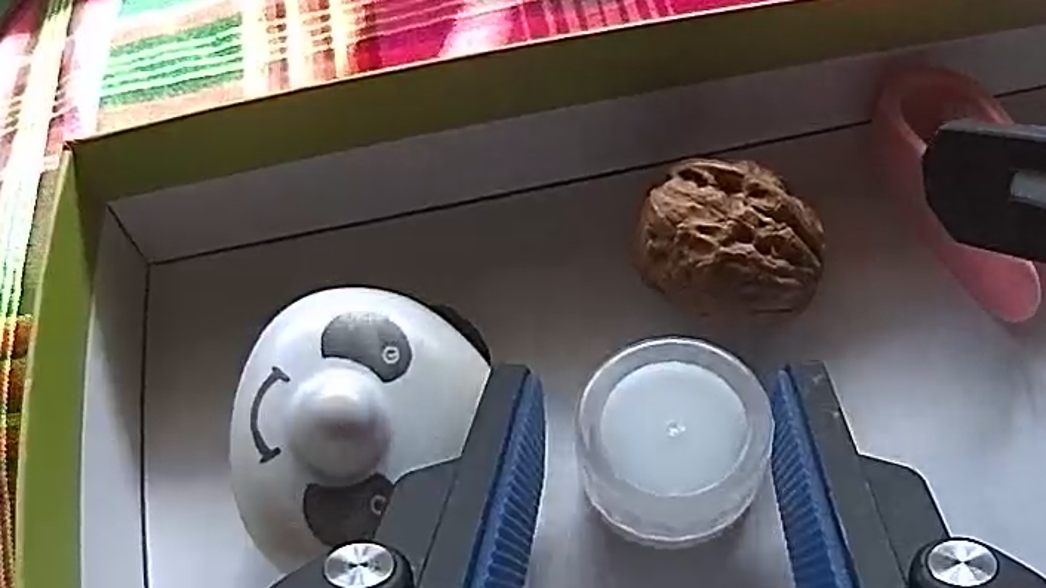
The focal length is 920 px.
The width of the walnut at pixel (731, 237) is 2.8 centimeters.
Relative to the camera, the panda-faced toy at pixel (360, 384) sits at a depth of 11.4 centimeters.
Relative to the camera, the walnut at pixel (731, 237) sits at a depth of 13.1 centimeters.
